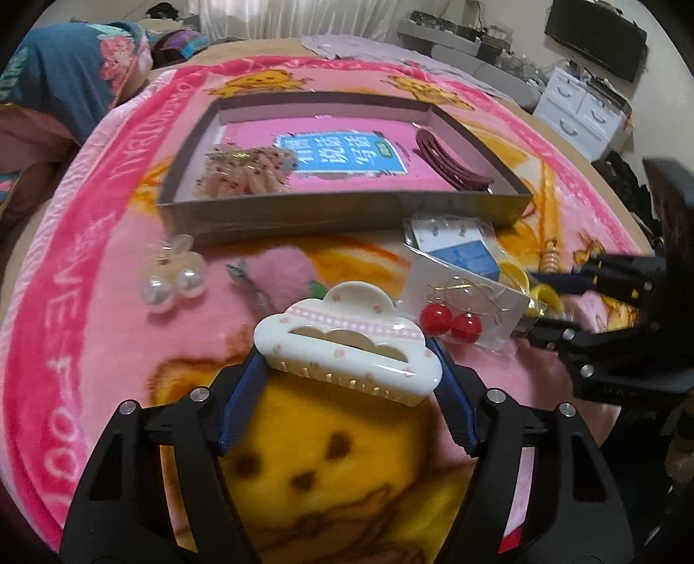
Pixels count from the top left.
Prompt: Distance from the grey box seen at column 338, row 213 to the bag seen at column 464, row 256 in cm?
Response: 8.2 centimetres

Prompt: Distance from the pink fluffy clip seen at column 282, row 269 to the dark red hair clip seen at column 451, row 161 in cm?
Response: 23.0 centimetres

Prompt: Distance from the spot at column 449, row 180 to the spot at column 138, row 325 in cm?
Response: 28.7 centimetres

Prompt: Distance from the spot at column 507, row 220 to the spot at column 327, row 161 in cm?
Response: 17.7 centimetres

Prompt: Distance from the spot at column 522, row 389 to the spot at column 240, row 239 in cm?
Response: 20.3 centimetres

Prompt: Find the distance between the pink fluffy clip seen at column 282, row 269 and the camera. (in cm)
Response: 12.1 centimetres

